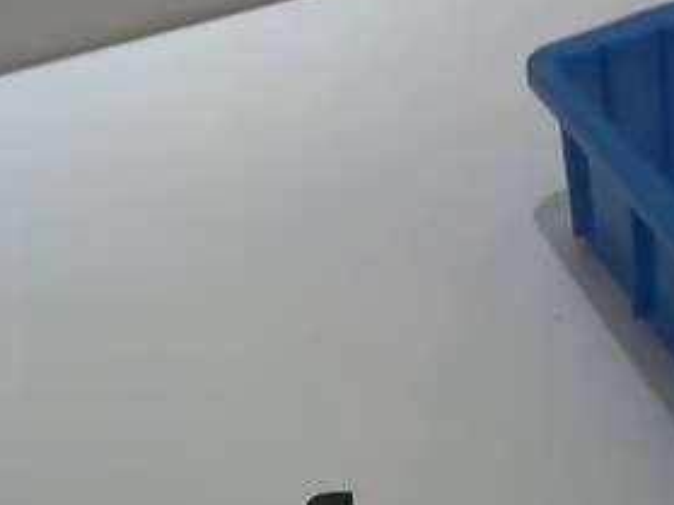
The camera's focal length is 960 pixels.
Which one's nearer, pixel (175, 310) or pixel (97, 61)? Pixel (175, 310)
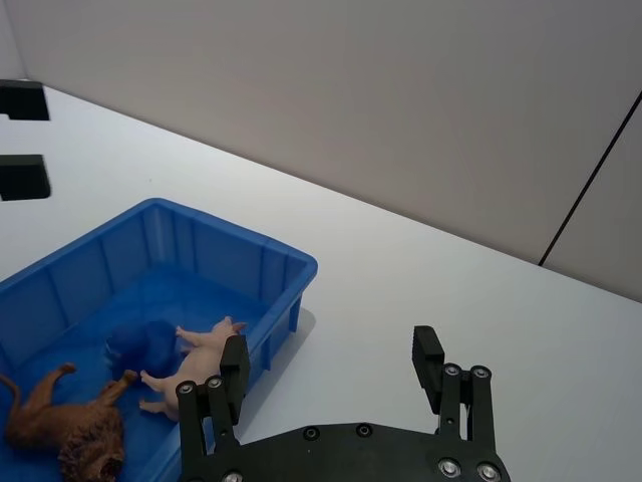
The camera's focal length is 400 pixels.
Which one's nearer, pixel (392, 292) or pixel (195, 172)? Pixel (392, 292)
